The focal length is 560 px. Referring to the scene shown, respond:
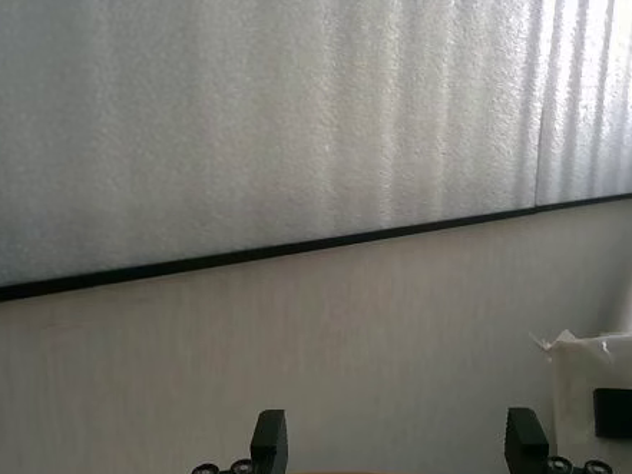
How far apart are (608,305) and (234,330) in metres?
0.871

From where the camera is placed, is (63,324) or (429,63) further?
(429,63)

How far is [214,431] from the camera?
1.896ft

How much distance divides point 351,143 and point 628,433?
43.7 centimetres

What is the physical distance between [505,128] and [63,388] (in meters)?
0.608

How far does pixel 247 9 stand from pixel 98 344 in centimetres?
31.7

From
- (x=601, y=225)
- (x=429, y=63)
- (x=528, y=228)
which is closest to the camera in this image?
(x=429, y=63)

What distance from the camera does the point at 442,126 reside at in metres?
0.678

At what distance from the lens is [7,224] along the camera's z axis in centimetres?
42.3

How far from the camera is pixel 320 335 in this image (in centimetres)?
64.6

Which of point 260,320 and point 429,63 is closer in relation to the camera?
point 260,320

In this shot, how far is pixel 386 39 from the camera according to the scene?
23.72 inches

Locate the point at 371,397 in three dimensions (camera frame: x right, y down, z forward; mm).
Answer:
(73, 208, 716)

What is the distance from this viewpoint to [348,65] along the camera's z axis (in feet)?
1.904

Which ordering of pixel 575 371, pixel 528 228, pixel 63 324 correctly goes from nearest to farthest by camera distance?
pixel 575 371 < pixel 63 324 < pixel 528 228

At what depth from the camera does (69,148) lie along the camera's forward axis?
0.439 metres

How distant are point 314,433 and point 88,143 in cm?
41.1

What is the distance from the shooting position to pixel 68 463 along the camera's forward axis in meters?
0.493

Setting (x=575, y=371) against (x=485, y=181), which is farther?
(x=485, y=181)

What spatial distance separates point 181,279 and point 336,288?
0.189m

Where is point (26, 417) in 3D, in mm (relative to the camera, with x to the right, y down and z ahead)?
(-235, 147, 468)

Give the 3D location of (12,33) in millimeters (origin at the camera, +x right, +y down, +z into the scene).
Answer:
(-207, -138, 407)

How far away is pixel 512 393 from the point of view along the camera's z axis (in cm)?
93.2
